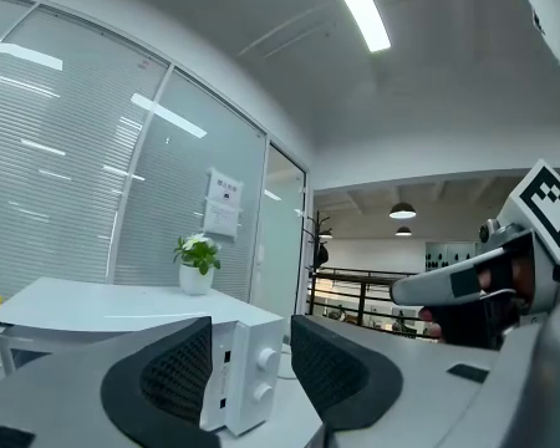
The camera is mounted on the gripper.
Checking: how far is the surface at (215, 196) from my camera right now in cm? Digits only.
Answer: 136
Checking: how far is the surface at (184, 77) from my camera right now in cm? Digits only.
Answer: 112
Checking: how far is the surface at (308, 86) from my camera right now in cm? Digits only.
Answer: 248
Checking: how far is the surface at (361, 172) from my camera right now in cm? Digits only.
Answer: 253
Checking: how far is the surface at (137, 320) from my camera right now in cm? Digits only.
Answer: 20
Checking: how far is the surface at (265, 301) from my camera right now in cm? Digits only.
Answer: 190
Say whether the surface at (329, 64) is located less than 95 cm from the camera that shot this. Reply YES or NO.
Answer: NO
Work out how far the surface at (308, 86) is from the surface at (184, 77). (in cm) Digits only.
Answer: 200
